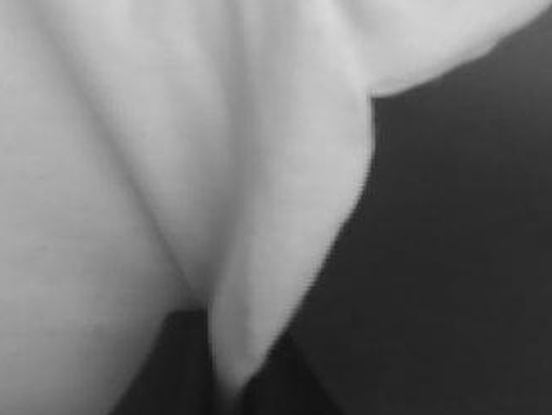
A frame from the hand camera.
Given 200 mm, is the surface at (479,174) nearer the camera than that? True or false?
true
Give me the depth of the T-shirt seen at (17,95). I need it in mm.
Close to 102 mm.
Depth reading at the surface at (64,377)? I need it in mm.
About 120 mm from the camera.
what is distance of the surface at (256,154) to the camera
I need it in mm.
About 104 mm from the camera.
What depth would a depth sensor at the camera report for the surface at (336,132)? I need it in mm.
Somewhere near 102 mm.
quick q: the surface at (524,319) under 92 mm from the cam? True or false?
false
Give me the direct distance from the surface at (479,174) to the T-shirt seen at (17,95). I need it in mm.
About 60 mm apart.
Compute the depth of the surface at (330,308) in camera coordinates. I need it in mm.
Maybe 120 mm.
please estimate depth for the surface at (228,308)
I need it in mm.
Estimated at 112 mm.
